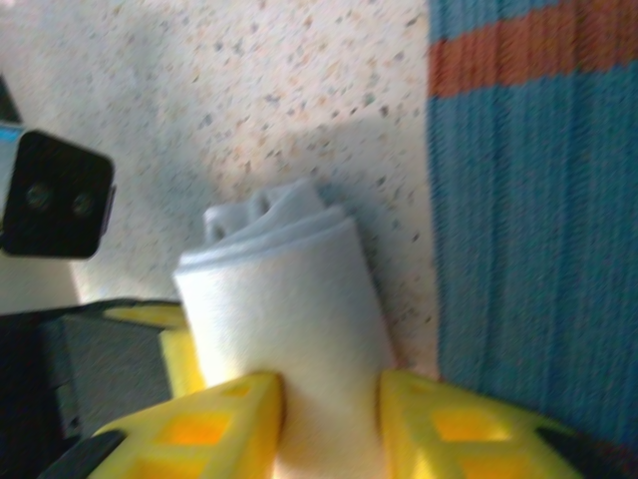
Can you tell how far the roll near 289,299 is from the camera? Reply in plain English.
Seen from the camera, the roll near 289,299 lies at a depth of 3.3in.

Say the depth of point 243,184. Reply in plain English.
The camera is separated from point 243,184 by 5.5in.

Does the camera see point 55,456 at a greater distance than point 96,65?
No

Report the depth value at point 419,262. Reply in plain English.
The range from the camera to point 419,262 is 3.7in.

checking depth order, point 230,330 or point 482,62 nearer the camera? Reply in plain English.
Between point 230,330 and point 482,62, the one that comes first in depth is point 482,62.

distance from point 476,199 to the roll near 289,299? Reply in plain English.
The real-world distance between point 476,199 and the roll near 289,299 is approximately 1.7in.

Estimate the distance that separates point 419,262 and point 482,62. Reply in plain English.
The real-world distance between point 419,262 and point 482,62 is approximately 1.8in.

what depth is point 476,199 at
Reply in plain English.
The range from the camera to point 476,199 is 2.7in.

